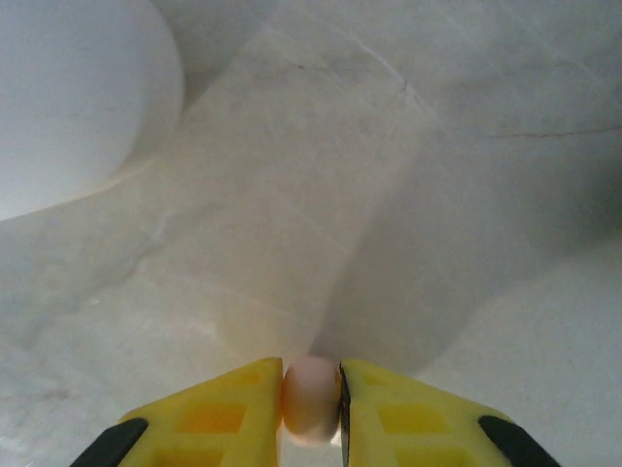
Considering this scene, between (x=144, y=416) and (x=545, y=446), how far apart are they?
106 mm

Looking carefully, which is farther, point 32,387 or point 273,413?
point 32,387

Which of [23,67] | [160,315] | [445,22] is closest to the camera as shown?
[23,67]

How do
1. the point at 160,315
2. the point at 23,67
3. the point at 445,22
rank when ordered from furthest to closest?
the point at 160,315, the point at 445,22, the point at 23,67

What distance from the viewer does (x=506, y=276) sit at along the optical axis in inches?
3.52

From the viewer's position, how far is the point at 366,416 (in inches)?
2.50

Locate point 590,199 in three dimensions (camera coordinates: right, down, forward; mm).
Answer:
(63, -8, 83)

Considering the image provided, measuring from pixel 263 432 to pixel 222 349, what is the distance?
39 millimetres

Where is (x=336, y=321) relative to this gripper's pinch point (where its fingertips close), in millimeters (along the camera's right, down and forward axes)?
(6, -14, 1)

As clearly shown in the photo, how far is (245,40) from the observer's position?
0.074 m

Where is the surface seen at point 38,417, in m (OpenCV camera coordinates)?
(-0.074, 0.051, 0.105)

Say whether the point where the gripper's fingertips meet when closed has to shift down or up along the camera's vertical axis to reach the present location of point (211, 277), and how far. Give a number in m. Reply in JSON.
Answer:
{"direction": "up", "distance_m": 0.025}

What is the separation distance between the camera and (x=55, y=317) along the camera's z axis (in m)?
0.095

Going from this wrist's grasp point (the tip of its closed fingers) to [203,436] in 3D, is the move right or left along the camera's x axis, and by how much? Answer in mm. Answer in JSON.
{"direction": "left", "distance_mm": 17}

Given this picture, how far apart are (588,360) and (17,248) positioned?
143 millimetres

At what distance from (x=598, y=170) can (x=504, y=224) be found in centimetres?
2.2

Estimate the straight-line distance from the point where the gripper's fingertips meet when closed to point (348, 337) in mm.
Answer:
13

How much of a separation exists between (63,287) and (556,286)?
11.8 cm

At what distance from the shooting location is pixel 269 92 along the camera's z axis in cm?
7.7

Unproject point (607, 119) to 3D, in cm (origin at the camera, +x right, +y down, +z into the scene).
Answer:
(6.2, -2.4, 7.8)

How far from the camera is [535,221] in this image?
0.279 feet

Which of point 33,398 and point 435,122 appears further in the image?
point 33,398

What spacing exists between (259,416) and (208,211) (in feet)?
0.144

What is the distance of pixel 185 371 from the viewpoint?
99 millimetres

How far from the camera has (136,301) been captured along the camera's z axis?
0.093 m

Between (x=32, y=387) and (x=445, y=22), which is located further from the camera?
(x=32, y=387)

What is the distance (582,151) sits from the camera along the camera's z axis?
0.080 metres
